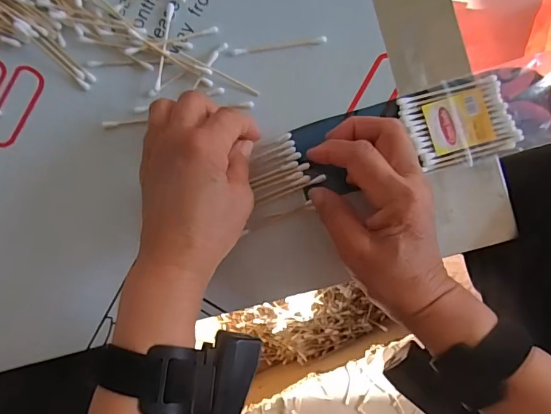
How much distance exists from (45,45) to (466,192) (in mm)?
350

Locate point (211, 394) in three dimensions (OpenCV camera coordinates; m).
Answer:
(-0.039, 0.113, 0.263)

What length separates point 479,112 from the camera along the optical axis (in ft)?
1.048

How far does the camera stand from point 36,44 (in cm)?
34.9

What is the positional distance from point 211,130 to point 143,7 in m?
0.152

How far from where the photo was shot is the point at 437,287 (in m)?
0.267

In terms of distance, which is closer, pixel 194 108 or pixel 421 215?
pixel 421 215

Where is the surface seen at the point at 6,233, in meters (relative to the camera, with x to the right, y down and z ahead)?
(-0.222, 0.022, 0.360)

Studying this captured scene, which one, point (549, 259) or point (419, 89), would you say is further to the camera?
point (419, 89)

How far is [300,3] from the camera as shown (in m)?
0.336

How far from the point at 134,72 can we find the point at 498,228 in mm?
307

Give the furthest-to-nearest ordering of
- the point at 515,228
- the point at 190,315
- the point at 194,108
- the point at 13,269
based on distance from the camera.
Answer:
1. the point at 13,269
2. the point at 515,228
3. the point at 194,108
4. the point at 190,315

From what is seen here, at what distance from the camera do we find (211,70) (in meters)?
0.333

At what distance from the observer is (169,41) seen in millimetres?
340

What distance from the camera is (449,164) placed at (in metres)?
0.324

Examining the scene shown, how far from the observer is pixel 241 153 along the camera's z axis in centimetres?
31.1

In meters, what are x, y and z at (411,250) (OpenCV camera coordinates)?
(0.082, 0.026, 0.261)

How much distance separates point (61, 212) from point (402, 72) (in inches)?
11.73

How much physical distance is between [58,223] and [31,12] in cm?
16.8

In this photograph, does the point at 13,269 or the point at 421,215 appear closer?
the point at 421,215

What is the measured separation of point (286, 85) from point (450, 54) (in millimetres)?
126

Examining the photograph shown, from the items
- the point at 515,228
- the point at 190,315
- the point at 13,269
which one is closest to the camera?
the point at 190,315

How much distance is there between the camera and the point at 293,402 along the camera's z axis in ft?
2.555
